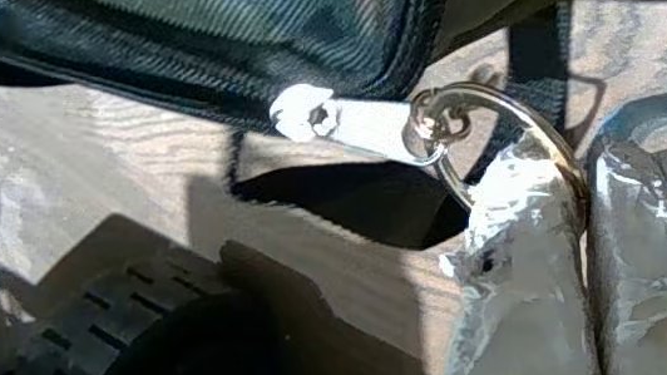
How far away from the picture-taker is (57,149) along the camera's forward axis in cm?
57.8

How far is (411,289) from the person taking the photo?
0.398 meters

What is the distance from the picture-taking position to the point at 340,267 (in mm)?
429

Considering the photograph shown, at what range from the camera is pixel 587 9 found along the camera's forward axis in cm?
27.2

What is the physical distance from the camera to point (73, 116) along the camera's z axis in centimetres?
54.4

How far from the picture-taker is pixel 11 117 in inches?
23.55

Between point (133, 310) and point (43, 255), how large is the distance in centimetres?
26.9

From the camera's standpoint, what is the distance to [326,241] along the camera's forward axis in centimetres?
42.8

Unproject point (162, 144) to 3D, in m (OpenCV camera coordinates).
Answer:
(-0.094, -0.024, 0.492)

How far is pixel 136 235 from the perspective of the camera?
559 mm

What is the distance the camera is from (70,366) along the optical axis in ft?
1.353

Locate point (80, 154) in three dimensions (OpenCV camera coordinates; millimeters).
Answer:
(-156, -20, 559)

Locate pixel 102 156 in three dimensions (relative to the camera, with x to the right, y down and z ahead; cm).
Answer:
(-13.9, -1.9, 54.4)

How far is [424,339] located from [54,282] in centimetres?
36.9
